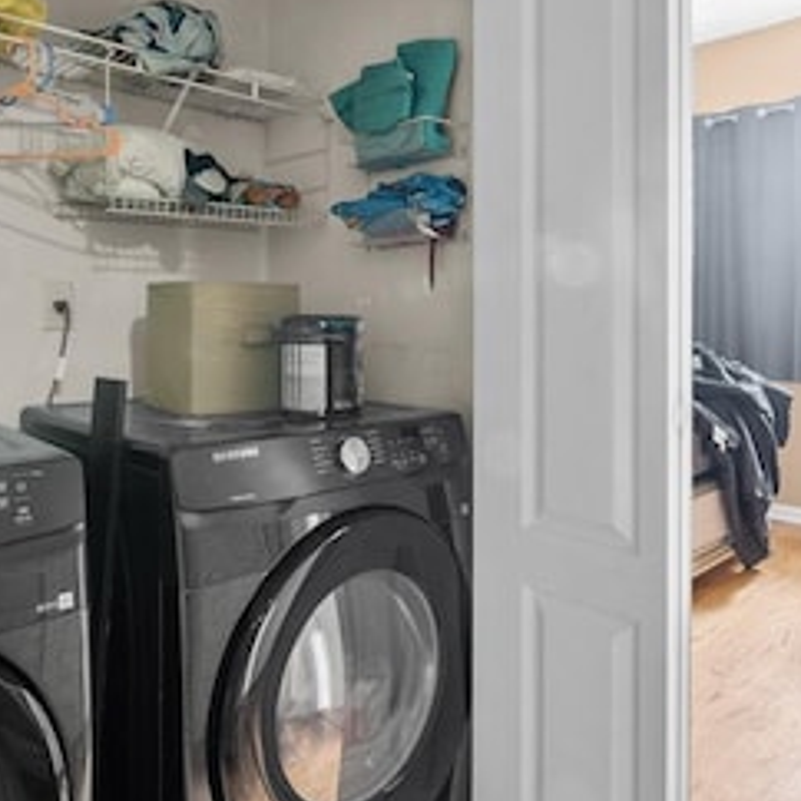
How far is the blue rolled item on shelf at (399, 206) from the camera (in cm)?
166.2
